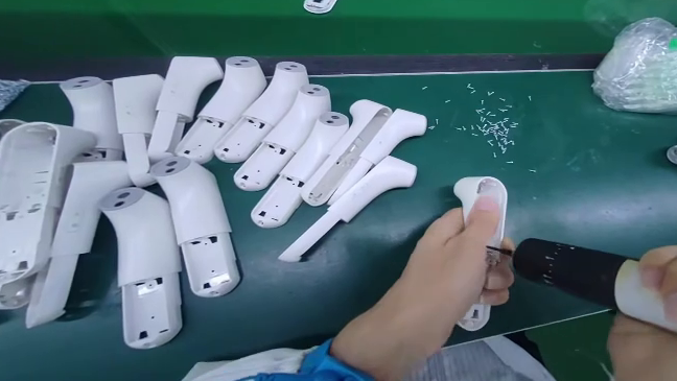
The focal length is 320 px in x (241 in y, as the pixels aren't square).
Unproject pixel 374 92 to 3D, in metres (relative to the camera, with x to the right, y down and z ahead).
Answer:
(0.038, -0.144, 0.351)

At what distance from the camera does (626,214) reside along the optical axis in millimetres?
285

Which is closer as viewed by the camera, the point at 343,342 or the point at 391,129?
the point at 343,342

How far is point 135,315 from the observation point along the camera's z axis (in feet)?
1.00

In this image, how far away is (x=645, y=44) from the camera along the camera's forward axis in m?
0.27

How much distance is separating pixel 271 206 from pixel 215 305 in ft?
0.33

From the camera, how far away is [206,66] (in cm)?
34.1

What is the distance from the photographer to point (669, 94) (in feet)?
0.88

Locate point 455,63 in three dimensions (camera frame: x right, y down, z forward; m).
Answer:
(0.137, -0.201, 0.348)

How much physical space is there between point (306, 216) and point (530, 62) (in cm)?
36.4

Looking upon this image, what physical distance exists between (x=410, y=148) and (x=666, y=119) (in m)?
0.35

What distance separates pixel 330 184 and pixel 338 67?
0.18m

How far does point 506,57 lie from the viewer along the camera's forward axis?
350 mm

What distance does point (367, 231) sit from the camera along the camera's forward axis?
309mm

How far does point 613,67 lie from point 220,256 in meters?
0.48

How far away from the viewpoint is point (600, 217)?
0.941 feet

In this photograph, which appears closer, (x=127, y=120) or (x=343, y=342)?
(x=343, y=342)

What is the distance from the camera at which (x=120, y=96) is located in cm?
32.9

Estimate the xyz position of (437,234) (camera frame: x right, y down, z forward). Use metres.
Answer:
(0.067, 0.039, 0.221)

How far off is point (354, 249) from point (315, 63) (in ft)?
0.89
